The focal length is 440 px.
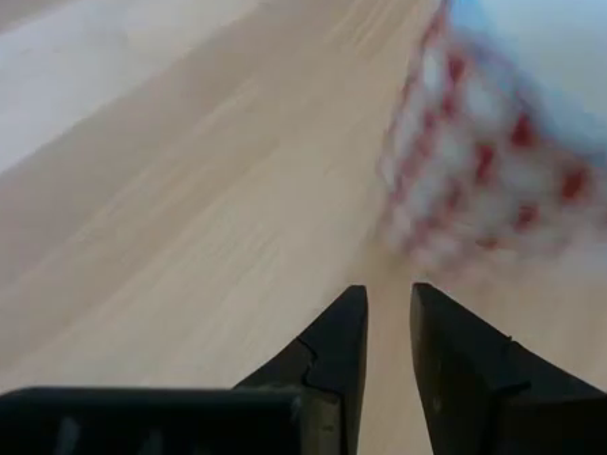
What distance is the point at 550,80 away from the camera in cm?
8.6

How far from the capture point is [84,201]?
22.5 cm

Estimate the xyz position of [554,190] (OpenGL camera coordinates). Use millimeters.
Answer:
(58, 9, -96)

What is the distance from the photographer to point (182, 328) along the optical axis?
160 millimetres

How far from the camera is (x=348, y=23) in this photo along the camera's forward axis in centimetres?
29.4

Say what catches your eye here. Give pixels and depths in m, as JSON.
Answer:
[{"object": "white mug", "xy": [577, 132], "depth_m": 0.083}]

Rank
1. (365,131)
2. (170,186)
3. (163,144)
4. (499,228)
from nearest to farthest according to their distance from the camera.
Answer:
(499,228), (170,186), (365,131), (163,144)

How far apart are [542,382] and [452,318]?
0.02m

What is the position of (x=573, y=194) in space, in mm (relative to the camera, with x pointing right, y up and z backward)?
(62, 8, -95)

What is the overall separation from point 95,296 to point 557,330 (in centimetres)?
18.1

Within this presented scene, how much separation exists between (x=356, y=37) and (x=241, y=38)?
0.07 metres

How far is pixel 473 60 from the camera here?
91 millimetres

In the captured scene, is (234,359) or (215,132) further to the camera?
(215,132)

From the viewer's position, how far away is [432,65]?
0.10 meters

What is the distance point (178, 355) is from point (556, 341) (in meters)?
0.15

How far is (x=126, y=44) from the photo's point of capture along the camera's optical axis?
0.27m

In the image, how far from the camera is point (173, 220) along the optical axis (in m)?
0.18

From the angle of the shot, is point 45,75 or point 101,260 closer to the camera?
point 101,260
